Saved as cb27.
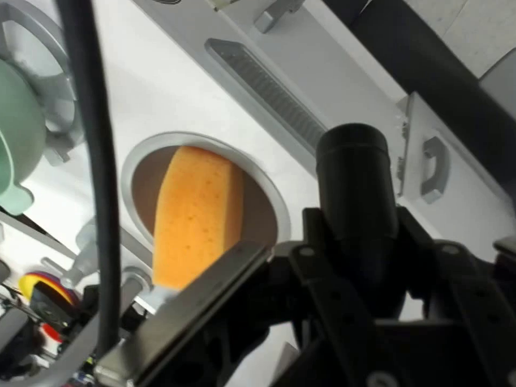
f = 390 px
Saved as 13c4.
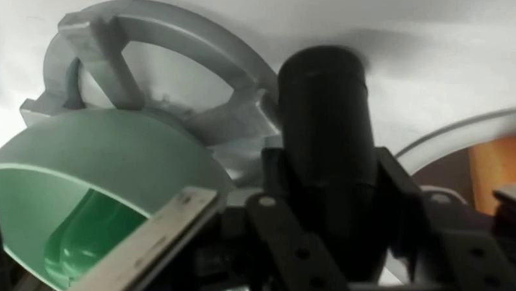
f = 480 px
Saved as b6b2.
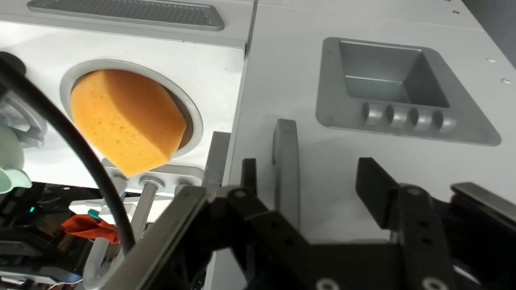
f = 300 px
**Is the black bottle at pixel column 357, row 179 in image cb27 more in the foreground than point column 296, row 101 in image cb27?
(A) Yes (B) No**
A

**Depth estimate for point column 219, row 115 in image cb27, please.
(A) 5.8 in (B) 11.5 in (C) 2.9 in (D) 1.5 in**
B

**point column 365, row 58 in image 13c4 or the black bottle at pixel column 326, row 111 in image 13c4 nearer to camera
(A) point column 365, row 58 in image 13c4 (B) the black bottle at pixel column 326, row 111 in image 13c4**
B

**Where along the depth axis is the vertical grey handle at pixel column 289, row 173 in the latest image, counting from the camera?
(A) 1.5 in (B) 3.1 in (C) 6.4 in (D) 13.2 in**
C

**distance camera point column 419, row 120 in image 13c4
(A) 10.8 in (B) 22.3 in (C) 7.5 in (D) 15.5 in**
C

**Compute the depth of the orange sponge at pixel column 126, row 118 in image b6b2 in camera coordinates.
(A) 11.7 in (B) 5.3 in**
A

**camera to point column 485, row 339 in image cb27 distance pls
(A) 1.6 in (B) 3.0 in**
B

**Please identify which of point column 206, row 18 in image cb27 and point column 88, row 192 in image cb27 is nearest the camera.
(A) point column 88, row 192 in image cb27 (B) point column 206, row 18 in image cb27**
B

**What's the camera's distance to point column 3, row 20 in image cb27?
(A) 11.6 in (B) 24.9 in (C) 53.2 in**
A

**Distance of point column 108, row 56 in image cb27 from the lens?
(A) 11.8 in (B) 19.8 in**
A

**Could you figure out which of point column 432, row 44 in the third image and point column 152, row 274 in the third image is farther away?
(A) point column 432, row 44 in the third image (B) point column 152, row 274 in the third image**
A

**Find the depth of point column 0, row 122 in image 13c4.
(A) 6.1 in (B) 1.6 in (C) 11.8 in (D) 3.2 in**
C

